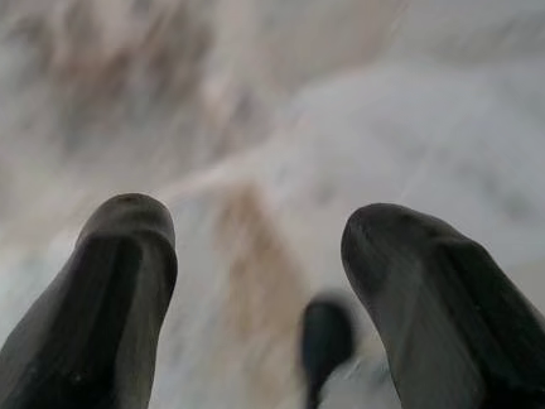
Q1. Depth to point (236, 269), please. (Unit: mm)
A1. Around 662 millimeters

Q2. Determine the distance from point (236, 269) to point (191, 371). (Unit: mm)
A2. Around 139 millimeters

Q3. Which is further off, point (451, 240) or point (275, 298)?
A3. Point (275, 298)

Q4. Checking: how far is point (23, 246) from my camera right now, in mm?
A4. Around 651 millimeters

